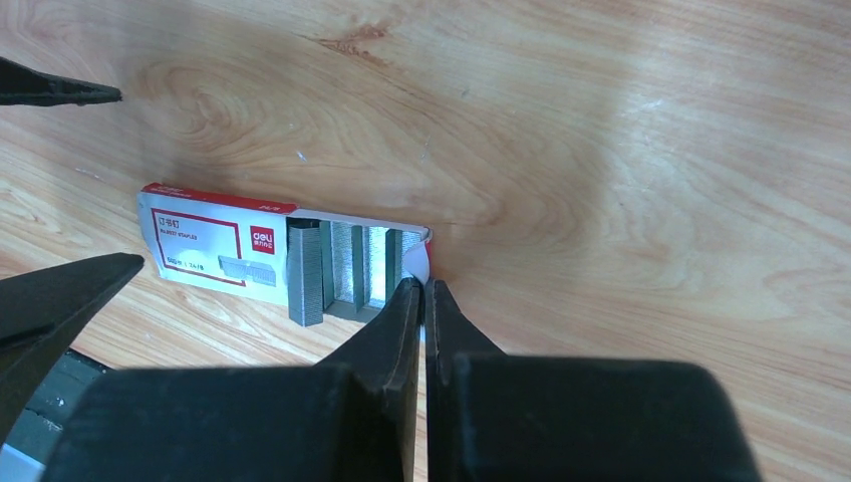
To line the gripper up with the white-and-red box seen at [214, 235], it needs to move 3 in left.
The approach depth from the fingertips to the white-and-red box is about 1 in.
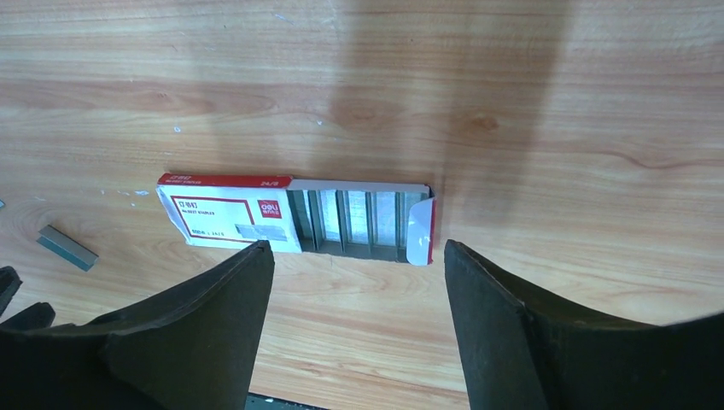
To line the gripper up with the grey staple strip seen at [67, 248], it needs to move 7 in left.
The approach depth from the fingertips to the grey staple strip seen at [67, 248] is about 2 in.
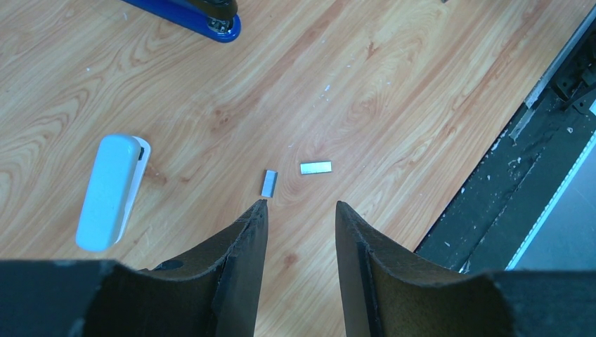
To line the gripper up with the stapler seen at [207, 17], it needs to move 4 in left.
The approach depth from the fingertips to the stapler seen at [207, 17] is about 9 in.
